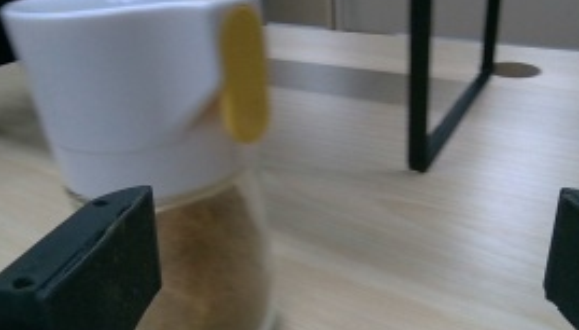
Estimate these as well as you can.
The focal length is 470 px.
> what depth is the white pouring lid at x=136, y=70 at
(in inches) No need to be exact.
Around 6 inches.
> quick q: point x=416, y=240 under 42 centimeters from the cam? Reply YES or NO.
YES
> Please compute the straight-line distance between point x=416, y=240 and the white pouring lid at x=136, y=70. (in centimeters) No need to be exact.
About 20 centimeters apart.
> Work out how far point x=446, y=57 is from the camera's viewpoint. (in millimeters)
Approximately 563 millimeters.
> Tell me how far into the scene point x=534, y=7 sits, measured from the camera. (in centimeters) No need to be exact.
Depth: 122 centimeters.
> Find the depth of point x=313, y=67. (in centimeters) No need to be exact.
58 centimeters from the camera.
